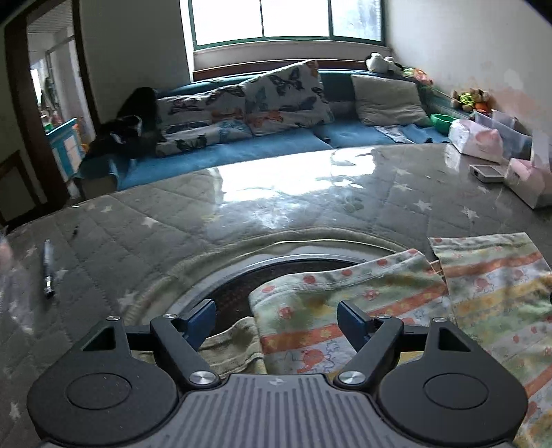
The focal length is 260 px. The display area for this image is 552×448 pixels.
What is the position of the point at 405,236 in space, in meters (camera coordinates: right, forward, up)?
(0.130, 0.239, 0.007)

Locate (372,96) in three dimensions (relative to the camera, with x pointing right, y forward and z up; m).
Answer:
(0.706, 1.599, 1.092)

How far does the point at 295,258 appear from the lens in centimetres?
23.1

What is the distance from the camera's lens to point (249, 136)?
1.453m

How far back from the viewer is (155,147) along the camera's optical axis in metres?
1.361

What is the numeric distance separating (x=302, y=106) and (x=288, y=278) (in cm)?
165.0

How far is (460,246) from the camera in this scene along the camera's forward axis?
21.4 cm

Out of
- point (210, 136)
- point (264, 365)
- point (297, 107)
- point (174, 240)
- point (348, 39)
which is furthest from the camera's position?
point (348, 39)

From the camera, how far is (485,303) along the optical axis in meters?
0.162

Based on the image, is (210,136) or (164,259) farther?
(210,136)

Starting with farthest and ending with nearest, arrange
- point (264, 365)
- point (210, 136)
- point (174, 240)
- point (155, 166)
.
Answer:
point (210, 136)
point (155, 166)
point (174, 240)
point (264, 365)

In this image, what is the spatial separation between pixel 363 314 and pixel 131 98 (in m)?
1.832

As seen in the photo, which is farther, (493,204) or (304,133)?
(304,133)

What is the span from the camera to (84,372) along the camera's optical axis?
0.155 feet

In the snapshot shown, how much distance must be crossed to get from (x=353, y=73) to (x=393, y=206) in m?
1.859

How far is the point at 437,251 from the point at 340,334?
13.0 centimetres

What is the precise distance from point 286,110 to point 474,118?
4.438 feet

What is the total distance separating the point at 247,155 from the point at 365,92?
111.9 cm

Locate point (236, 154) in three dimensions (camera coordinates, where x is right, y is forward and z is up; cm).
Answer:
(-21.0, 124.7, 45.0)

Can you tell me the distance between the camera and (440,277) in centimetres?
19.2

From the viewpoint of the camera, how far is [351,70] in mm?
1658

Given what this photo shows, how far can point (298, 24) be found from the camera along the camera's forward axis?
188.7 cm

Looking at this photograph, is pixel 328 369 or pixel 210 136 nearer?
pixel 328 369
